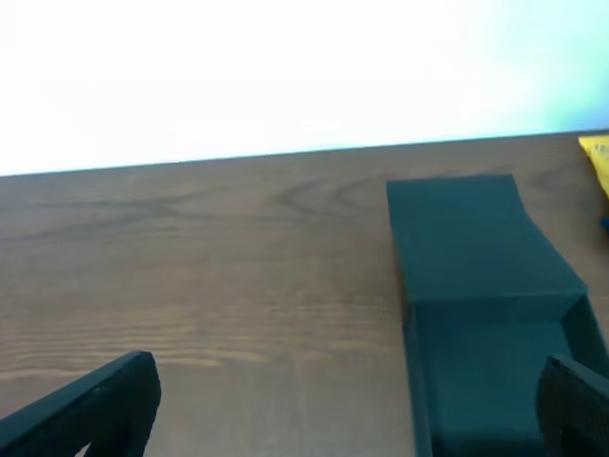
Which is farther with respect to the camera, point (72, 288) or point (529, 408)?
point (72, 288)

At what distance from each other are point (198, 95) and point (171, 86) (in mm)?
40

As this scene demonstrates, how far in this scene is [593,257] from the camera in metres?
0.529

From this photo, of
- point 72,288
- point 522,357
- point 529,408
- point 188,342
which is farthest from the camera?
point 72,288

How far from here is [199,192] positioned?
0.684 m

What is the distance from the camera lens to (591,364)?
0.418 m

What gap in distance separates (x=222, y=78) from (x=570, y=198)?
0.559m

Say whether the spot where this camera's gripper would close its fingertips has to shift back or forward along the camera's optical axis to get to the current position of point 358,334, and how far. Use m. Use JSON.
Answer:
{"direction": "forward", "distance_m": 0.420}

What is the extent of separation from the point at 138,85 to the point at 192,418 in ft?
1.593

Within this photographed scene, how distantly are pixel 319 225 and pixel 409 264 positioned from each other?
0.540 ft

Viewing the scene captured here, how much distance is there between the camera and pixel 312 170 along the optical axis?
681mm

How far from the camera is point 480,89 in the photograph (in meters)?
0.629

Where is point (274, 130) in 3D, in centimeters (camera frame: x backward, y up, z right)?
(-70.6, 16.7, -4.9)

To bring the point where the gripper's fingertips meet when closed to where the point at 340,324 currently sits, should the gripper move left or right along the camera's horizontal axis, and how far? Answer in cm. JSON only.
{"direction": "right", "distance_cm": 3.9}

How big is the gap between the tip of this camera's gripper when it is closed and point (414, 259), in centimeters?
43.7

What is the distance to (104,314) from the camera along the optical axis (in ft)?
1.895

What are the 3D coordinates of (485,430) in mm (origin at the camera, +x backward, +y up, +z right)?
(-433, -223, 199)

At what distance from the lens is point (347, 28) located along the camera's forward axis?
573 mm

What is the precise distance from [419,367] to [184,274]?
34.8cm

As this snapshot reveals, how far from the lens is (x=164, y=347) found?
1.771 feet

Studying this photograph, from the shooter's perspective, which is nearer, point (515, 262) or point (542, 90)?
point (515, 262)

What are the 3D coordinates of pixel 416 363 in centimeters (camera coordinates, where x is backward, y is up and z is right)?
(-42.5, -14.3, 11.9)

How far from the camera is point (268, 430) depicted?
0.467m

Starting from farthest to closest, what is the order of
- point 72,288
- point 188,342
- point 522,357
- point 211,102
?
point 211,102
point 72,288
point 188,342
point 522,357

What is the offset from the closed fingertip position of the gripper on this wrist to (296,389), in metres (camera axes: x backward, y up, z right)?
(-0.393, -0.156, -0.017)

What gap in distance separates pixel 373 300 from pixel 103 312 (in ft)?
1.192
